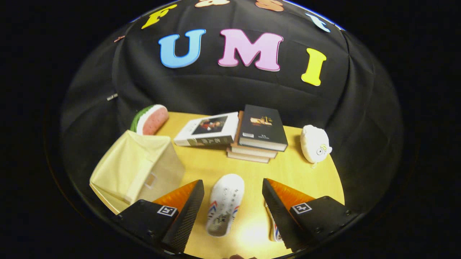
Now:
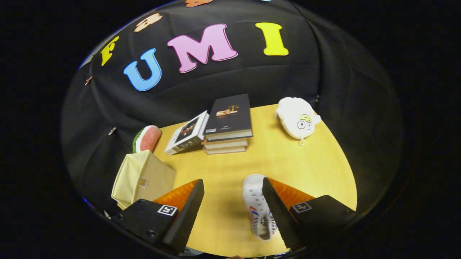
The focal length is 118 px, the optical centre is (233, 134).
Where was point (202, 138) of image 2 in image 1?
[233, 139]
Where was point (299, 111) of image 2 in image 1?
[320, 140]
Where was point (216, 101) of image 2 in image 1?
[247, 106]
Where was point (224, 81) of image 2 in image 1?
[256, 89]
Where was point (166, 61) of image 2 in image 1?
[210, 48]
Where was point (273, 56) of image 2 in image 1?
[305, 83]
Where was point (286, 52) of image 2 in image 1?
[318, 83]
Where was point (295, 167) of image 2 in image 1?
[306, 184]
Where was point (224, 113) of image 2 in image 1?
[258, 121]
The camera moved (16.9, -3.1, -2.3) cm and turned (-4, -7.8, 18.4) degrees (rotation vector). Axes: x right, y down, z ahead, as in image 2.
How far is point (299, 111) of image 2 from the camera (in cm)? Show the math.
Match in image 1: (320, 140)
Lens distortion: too large to triangulate
Depth ≈ 36.7 cm
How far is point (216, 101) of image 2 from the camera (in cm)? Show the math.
Match in image 1: (247, 106)
Lens distortion: too large to triangulate
Depth ≈ 58.7 cm
